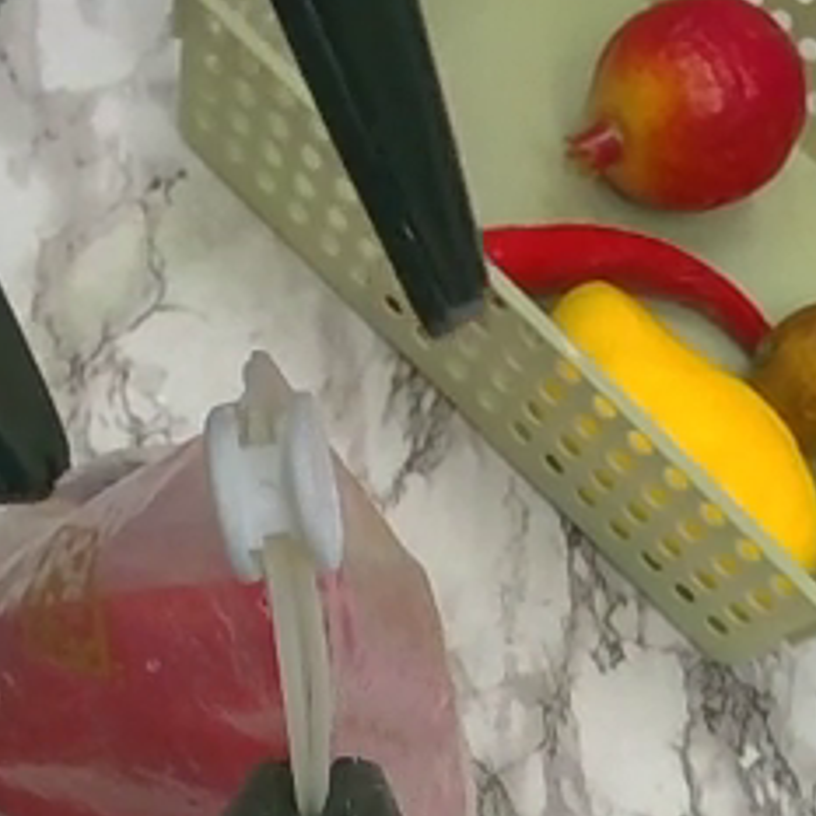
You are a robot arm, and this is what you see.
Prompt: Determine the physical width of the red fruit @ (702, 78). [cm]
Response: 7.3 centimeters

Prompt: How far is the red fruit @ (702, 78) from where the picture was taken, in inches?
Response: 17.8 inches

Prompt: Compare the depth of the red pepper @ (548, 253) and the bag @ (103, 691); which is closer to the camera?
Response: the bag

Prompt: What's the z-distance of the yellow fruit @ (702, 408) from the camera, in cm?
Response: 42.6 centimeters

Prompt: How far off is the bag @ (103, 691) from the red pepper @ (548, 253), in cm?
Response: 32.4 centimeters

